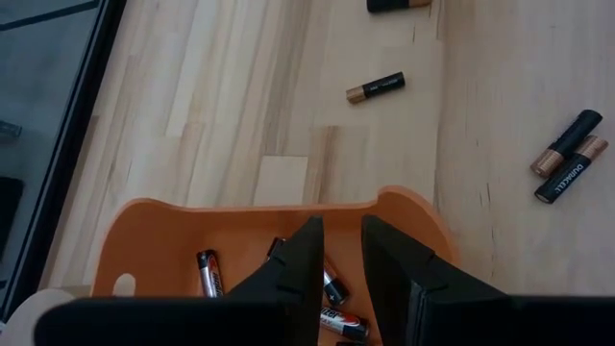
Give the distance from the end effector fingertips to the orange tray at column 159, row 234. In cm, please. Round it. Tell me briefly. 16 centimetres, roughly.
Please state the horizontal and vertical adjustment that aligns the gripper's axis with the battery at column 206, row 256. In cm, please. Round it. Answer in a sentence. The gripper should go 9 centimetres to the left and 8 centimetres down.
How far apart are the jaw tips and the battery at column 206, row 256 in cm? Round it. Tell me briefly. Estimated at 16 centimetres.
